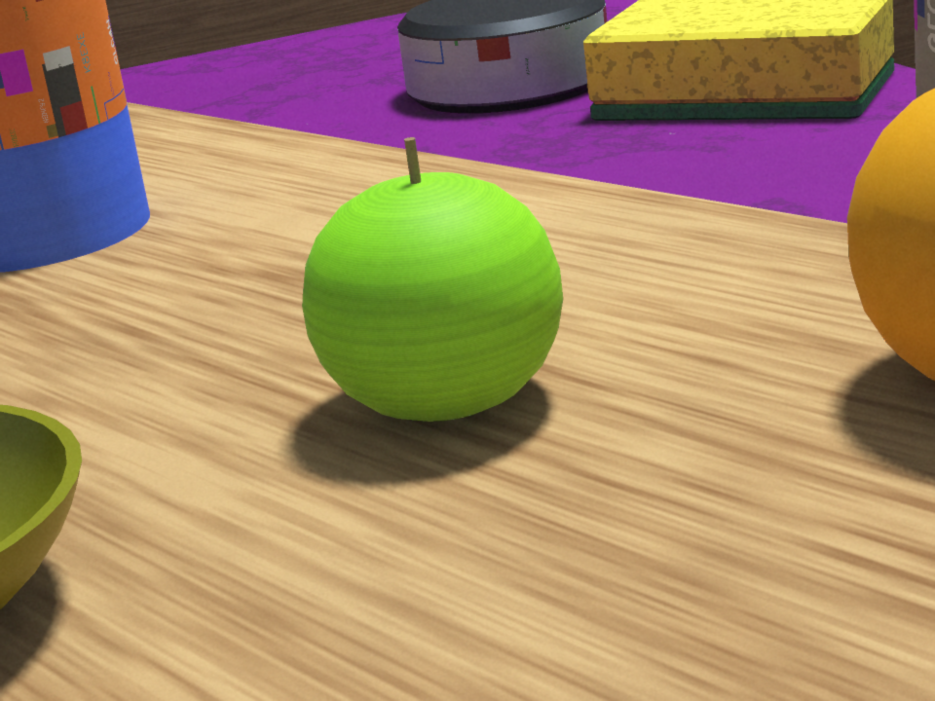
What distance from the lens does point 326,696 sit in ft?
0.931

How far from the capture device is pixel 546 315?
36.5cm

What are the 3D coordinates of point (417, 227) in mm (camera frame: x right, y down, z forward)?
(-11, -27, 354)

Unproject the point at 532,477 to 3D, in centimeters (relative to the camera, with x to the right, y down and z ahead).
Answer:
(1.4, 2.7, 35.0)

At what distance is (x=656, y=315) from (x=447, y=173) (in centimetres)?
7.9

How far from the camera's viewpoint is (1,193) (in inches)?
20.48

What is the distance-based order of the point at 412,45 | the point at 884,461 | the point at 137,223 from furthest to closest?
the point at 412,45, the point at 137,223, the point at 884,461

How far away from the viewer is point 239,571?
328mm

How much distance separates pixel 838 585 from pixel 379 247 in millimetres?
123

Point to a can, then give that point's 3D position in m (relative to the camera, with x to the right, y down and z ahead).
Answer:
(497, 53), at (0.011, -0.114, 0.627)

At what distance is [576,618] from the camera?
297mm

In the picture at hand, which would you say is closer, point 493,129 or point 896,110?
point 896,110

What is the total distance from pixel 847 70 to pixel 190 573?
33.1 centimetres

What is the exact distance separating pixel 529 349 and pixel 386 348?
3.3 centimetres

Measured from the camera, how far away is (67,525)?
1.172 feet

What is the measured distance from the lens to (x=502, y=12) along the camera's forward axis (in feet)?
2.114

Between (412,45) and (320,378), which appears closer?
(320,378)

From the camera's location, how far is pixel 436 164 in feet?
1.912
